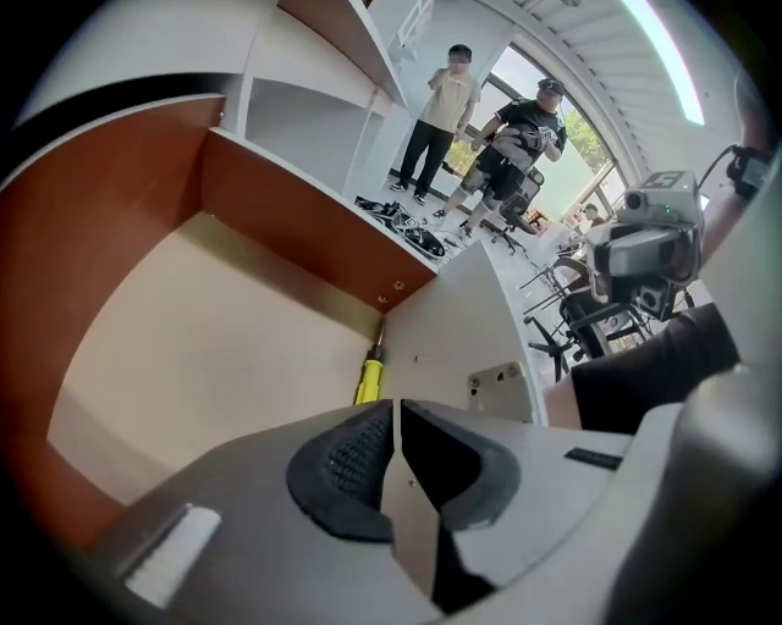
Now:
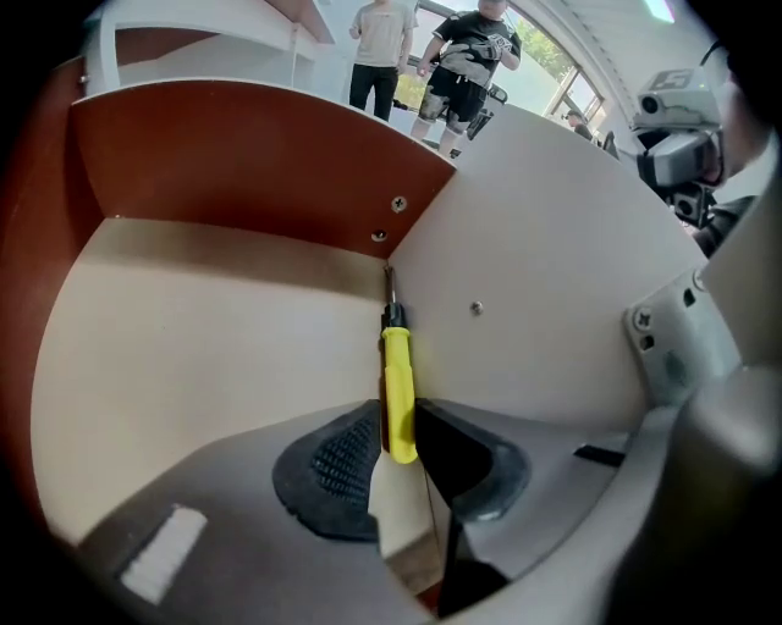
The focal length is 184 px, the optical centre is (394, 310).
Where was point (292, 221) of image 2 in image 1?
[333, 274]
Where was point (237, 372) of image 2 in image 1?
[276, 351]
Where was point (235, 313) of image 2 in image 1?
[284, 317]
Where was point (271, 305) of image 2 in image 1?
[306, 321]
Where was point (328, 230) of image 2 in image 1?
[352, 286]
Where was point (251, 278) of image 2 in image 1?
[298, 301]
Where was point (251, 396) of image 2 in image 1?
[278, 366]
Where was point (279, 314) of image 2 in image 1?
[309, 327]
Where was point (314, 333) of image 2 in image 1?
[325, 345]
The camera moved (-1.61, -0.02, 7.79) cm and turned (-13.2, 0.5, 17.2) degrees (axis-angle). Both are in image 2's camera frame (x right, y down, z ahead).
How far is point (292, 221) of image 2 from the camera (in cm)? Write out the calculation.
Match in image 1: (333, 274)
Lens distortion: too large to triangulate
Depth ≈ 11.3 cm
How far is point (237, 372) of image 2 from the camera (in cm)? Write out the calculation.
Match in image 1: (276, 351)
Lens distortion: too large to triangulate
Depth ≈ 7.5 cm
